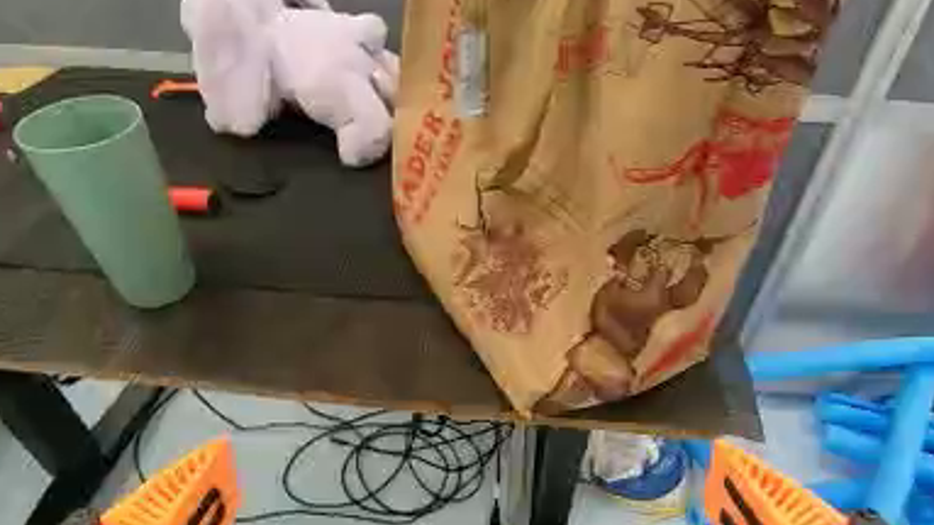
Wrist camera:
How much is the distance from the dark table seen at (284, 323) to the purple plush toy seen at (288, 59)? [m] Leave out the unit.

0.351

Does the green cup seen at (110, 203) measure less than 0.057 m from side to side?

no

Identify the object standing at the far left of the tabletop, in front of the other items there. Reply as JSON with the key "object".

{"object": "green cup"}

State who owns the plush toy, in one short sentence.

I can't tell who owns the plush toy from the photo.

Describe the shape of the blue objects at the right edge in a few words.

Long, rounded tubes

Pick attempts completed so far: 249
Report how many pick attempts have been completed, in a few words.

249 pick attempts

